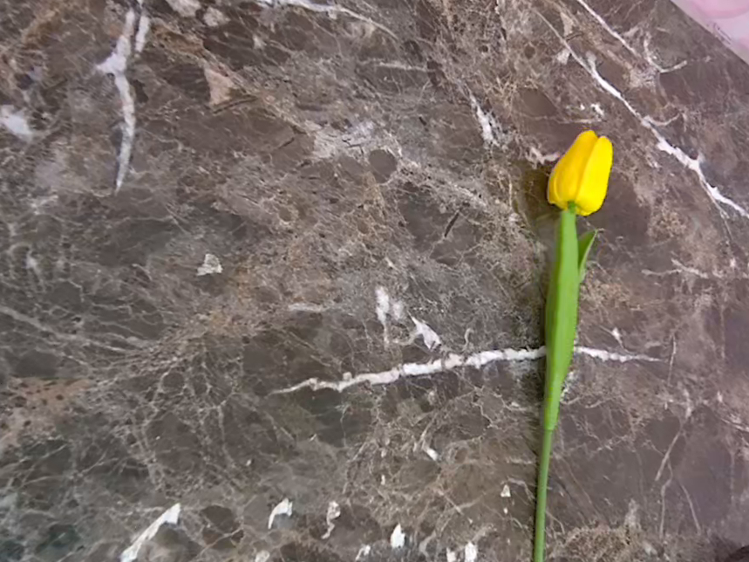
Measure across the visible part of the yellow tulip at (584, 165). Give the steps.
Real span ≈ 4.2 cm
Opposite edges: (571, 206), (595, 133)
Span in the image = √((595 − 571)² + (206 − 133)²) = 77 px
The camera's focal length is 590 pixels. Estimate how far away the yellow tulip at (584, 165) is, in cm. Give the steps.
Depth = focal length × real span / span in the image = 590 × 4.2 / 77 = 32.2 cm
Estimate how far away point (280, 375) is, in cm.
25.6
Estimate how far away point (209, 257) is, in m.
0.245
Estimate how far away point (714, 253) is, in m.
0.464
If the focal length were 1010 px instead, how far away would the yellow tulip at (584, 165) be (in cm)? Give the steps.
Depth = focal length × real span / span in the image = 1010 × 4.2 / 77 = 55.1 cm
